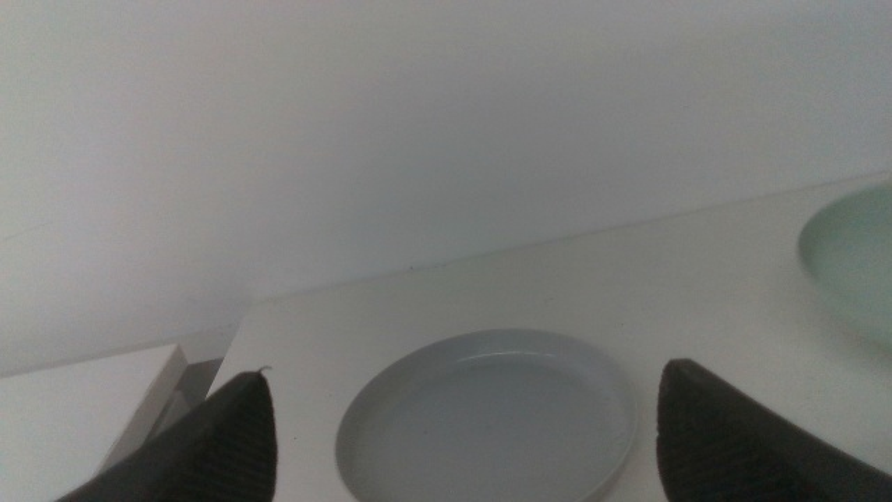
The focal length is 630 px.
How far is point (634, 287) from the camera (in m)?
0.535
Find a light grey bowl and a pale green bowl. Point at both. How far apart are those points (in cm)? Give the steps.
Light grey bowl: pixel (481, 420), depth: about 41.4 cm
Pale green bowl: pixel (850, 258), depth: about 50.3 cm
Offset across the image: about 31.6 cm
Depth offset = 50.3 - 41.4 = 8.9 cm
Total distance = sqrt(offset across the image^2 + depth offset^2) = sqrt(31.6^2 + 8.9^2) = 32.8 cm
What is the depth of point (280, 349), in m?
0.563
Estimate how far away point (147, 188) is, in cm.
60.2
